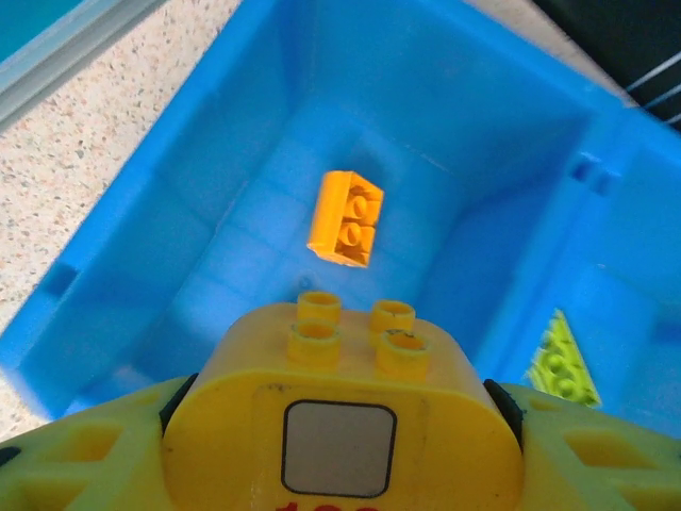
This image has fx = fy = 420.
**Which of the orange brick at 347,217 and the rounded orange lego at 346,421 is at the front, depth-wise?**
the rounded orange lego

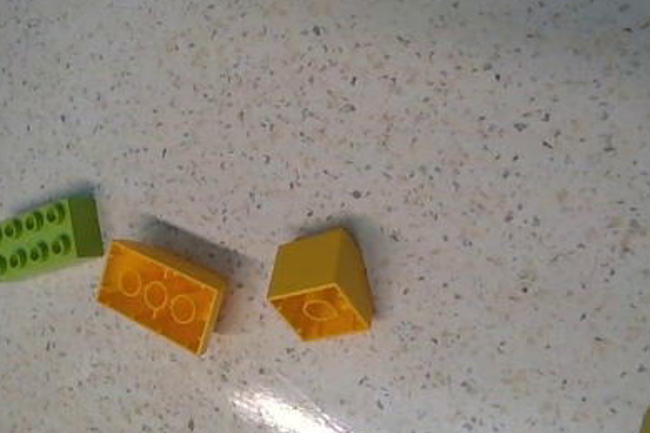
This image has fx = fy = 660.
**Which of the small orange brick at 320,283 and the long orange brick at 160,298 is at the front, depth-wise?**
the small orange brick

